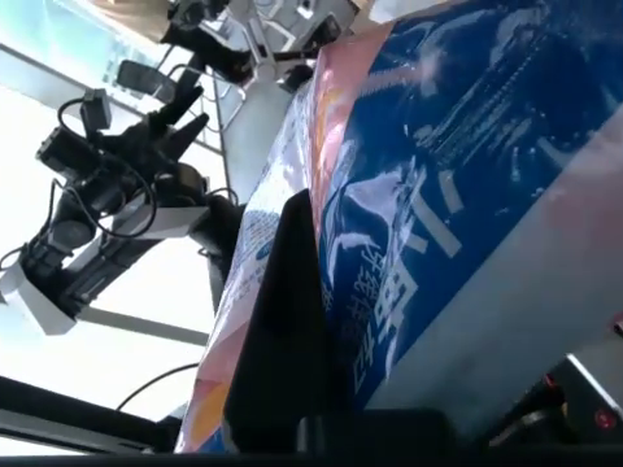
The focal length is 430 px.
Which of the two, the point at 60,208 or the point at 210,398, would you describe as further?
the point at 60,208

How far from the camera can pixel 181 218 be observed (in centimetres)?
57.5

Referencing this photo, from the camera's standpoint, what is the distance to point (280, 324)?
3.21 inches

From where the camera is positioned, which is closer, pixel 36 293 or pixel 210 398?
pixel 210 398

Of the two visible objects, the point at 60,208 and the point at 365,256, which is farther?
the point at 60,208

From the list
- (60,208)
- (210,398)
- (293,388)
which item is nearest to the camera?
(293,388)

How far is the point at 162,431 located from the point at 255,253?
1.064 feet

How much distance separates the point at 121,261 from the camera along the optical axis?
573mm

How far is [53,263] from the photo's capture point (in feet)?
1.869

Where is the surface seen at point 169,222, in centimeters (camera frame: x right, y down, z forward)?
(-19.3, -1.5, 56.5)

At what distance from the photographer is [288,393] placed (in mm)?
71

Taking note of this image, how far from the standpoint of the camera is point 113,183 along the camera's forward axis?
0.523 m

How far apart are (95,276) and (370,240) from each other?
59.6cm

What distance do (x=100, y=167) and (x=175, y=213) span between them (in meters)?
0.110

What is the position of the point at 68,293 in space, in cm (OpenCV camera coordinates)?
(-34.7, 8.6, 58.4)

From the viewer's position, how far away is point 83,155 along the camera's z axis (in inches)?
19.80

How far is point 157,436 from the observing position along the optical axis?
14.65 inches

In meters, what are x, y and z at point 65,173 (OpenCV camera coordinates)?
(-0.298, -0.073, 0.496)

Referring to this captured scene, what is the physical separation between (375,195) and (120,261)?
0.570 m

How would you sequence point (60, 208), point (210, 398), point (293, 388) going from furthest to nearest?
point (60, 208) > point (210, 398) > point (293, 388)

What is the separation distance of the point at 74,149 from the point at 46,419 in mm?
321

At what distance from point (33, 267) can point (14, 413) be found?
33.8 centimetres

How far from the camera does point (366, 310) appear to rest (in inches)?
3.01
